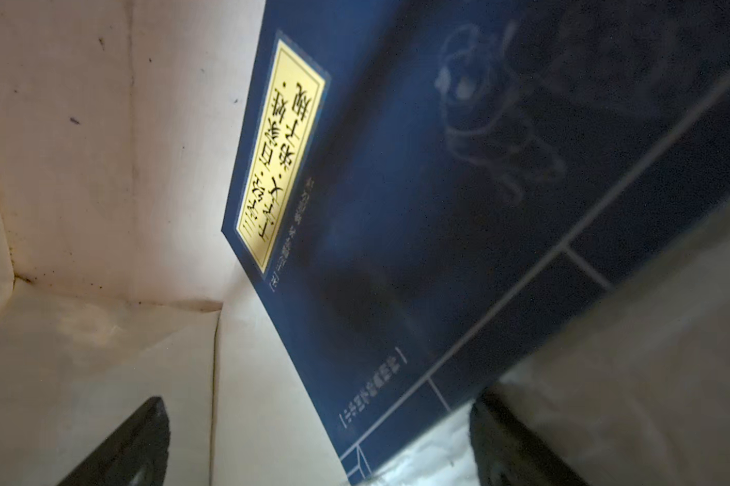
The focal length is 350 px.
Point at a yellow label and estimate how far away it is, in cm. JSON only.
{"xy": [294, 90], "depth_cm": 10.9}
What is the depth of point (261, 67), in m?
0.120
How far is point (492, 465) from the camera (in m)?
0.085
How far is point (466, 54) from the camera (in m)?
0.069
